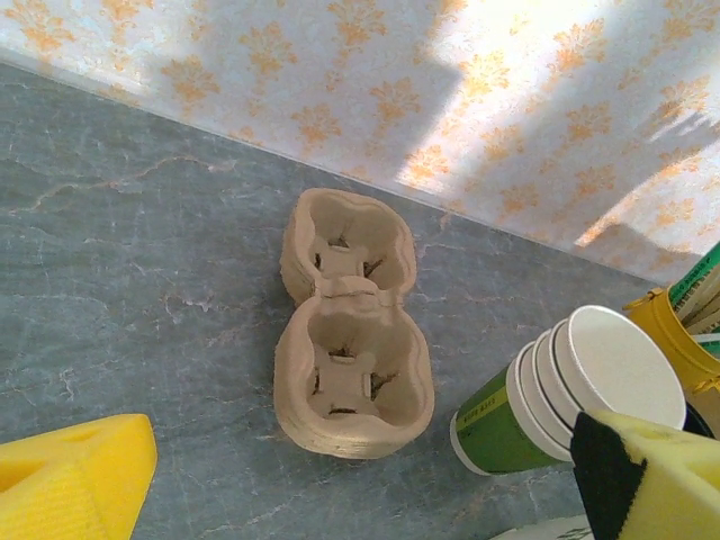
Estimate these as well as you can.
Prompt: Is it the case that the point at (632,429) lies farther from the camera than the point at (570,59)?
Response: no

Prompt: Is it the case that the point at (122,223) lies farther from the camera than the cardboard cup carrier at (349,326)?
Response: yes

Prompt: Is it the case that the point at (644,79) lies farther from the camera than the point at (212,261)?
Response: yes

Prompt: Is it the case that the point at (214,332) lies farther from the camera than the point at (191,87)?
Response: no

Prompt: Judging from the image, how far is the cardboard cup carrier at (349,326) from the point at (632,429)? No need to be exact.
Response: distance from the cardboard cup carrier at (349,326) to the point at (632,429) is roughly 26 centimeters

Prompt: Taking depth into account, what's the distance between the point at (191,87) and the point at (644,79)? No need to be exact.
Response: The vector from the point at (191,87) to the point at (644,79) has a length of 48 centimeters.

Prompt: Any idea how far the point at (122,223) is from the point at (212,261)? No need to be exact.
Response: The vector from the point at (122,223) to the point at (212,261) has a length of 8 centimeters.

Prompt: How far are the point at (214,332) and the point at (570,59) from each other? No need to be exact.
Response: The Euclidean distance from the point at (214,332) to the point at (570,59) measures 44 centimeters.

